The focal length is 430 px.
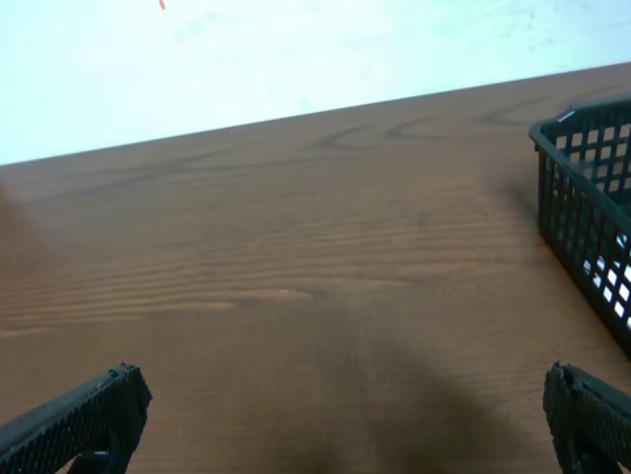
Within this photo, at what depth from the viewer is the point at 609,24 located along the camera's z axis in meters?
0.508

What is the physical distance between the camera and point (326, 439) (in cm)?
24.4

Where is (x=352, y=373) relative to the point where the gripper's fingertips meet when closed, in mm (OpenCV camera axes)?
(20, 54, 179)

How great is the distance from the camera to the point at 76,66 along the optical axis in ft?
1.940

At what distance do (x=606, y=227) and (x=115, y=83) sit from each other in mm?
612

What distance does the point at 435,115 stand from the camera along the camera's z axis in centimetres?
53.2

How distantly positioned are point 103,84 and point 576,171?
598 mm

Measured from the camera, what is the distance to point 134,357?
0.321m

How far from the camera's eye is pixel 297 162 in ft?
1.653

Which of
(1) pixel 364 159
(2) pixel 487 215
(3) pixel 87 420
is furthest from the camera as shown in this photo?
(1) pixel 364 159

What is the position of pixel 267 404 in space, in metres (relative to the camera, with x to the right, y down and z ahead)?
(-0.030, 0.105, 0.269)

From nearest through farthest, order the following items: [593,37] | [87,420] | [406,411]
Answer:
[87,420] < [406,411] < [593,37]

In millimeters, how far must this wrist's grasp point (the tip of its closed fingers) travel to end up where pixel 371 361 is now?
192

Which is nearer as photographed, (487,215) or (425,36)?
(487,215)

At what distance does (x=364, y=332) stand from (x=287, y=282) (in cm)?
8.3

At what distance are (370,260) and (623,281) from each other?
178 millimetres

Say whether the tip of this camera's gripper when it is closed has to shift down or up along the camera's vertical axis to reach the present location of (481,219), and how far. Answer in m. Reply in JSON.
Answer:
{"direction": "up", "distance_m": 0.049}

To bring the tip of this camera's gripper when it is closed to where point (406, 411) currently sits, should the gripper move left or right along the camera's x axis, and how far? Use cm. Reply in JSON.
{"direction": "right", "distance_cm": 4.9}

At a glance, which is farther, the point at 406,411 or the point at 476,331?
the point at 476,331

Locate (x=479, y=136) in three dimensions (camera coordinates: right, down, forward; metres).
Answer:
(0.185, -0.113, 0.471)

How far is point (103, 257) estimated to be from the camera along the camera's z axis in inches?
16.93

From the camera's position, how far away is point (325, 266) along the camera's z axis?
1.169 ft

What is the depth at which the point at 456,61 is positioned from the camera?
545mm

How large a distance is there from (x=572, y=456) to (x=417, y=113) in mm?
512

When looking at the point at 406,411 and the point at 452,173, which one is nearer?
the point at 406,411

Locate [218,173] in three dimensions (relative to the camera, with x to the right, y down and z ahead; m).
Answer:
(-0.115, -0.076, 0.521)

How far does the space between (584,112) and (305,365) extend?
265 mm
